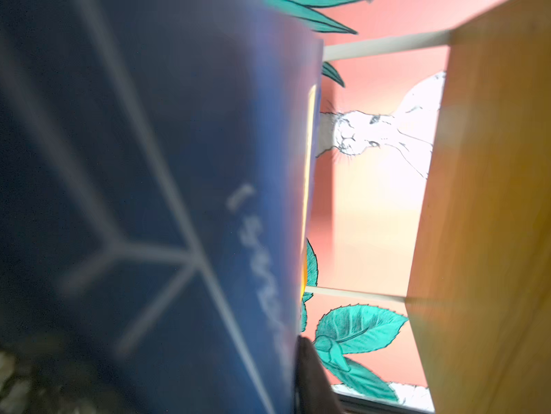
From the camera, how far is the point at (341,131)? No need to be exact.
about 38cm
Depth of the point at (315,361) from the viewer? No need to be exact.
about 7cm
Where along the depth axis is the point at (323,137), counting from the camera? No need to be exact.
about 39cm
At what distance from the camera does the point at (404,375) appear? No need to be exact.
about 57cm
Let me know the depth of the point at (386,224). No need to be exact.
about 43cm
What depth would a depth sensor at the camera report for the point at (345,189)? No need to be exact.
about 42cm
